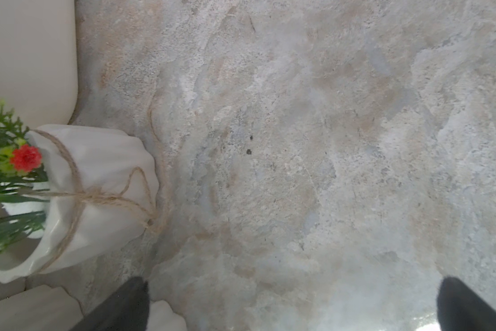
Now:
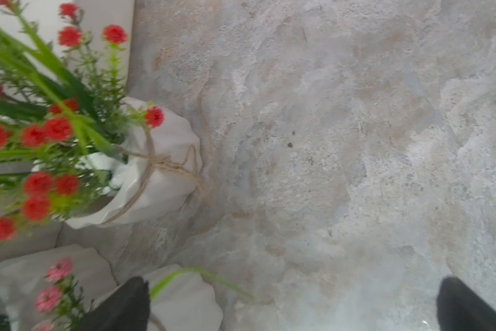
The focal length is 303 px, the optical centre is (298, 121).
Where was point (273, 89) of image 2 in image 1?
[225, 91]
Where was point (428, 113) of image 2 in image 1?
[399, 94]
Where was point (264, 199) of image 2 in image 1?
[227, 215]
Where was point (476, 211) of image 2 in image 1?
[465, 203]
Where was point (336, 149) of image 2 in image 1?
[299, 149]
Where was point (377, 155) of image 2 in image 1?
[346, 151]
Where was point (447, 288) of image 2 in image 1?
on the gripper
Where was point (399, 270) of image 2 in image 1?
[383, 280]
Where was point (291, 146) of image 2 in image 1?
[250, 152]
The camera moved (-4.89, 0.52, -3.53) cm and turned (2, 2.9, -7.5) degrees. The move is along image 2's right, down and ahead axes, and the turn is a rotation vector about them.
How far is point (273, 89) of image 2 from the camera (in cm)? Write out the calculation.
Match in image 1: (225, 91)
Lens distortion: small
With the camera's turn undone = (225, 91) rotated by (-2, -2.9, 7.5) degrees = (213, 91)
Parallax in x = 213 - 273 = -60 px
Pixels from centre = 213 - 298 = -85 px
Depth = (focal length × move right - pixels from centre × move ahead) / parallax = (303 × (-4.89) - (-85) × (-3.53)) / (-60) = (-1481.67 - 300.05) / (-60) = -1781.72 / (-60) = 29.7 cm
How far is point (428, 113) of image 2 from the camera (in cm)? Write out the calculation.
Match in image 1: (399, 94)
Lens distortion: small
With the camera's turn undone = (399, 94) rotated by (-2, -2.9, 7.5) degrees = (384, 117)
Parallax in x = 384 - 428 = -44 px
Pixels from centre = 384 - 298 = 86 px
Depth = (focal length × move right - pixels from centre × move ahead) / parallax = (303 × (-4.89) - 86 × (-3.53)) / (-44) = (-1481.67 - (-303.58)) / (-44) = -1178.09 / (-44) = 26.8 cm
